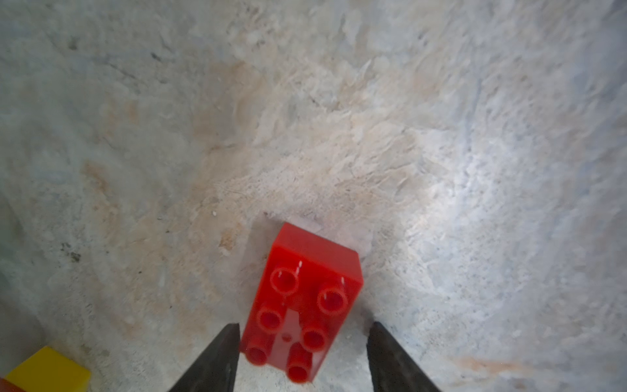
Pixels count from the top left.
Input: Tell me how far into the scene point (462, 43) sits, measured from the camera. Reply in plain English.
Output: From the lens, point (462, 43) is about 6.3 cm away.
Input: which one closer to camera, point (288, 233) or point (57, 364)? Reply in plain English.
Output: In this photo, of point (288, 233) and point (57, 364), the one closer to the camera is point (288, 233).
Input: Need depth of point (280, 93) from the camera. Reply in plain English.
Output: Point (280, 93) lies at roughly 7.3 cm from the camera.
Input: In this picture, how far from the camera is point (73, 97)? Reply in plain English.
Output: The z-distance from the camera to point (73, 97) is 8.3 cm.
